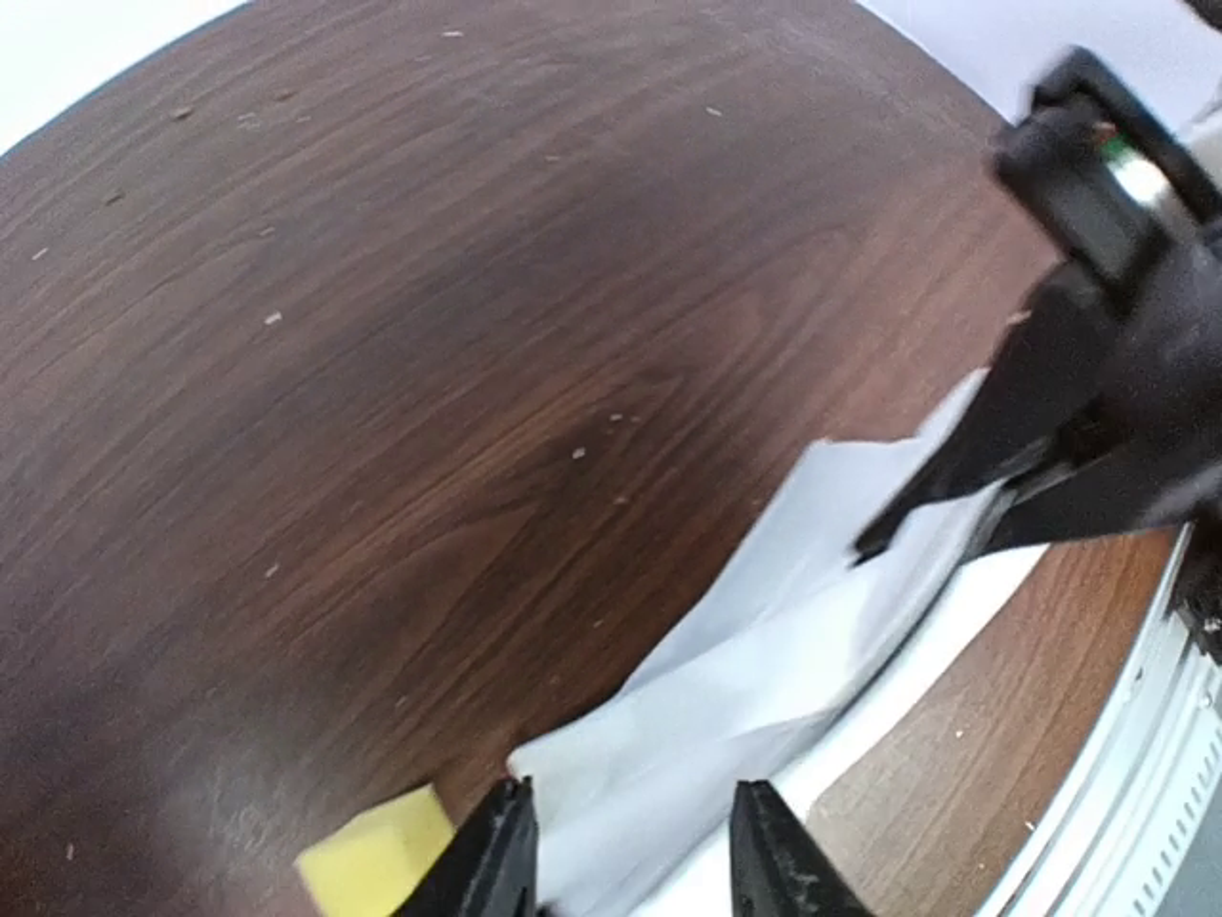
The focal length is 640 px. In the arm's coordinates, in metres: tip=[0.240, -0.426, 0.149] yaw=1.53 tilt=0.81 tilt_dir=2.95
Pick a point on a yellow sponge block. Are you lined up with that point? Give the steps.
Yellow sponge block: at (358, 874)
Spot straight below the gripper: (577, 760)
Error right in the image ≈ -0.080 m
Error up in the image ≈ -0.051 m
Image right, in the arm's axes = (cos(yaw), sin(yaw)) = (cos(1.53), sin(1.53)) = (0.041, 0.999)
Image up, in the arm's axes = (-sin(yaw), cos(yaw)) = (-0.999, 0.041)
Move = error right * image right + error up * image up = -0.080 * (0.041, 0.999) + (-0.051) * (-0.999, 0.041) = (0.048, -0.082) m
New position = tip + move = (0.240, -0.426) + (0.048, -0.082) = (0.288, -0.508) m
Distance to move = sqrt(0.048^2 + (-0.082)^2) = 0.095 m
Lined up (within 0.02 m)? 0.095 >= 0.02, so no
